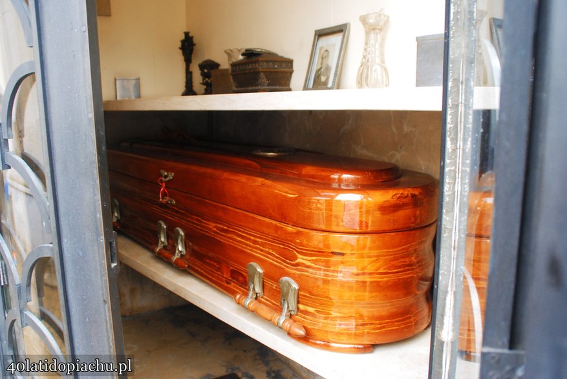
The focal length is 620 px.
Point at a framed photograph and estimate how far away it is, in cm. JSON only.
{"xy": [326, 58], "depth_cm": 238.0}
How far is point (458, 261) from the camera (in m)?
1.185
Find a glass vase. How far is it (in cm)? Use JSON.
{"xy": [373, 53], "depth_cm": 211.8}
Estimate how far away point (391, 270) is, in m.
1.732
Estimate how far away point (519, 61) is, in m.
1.004
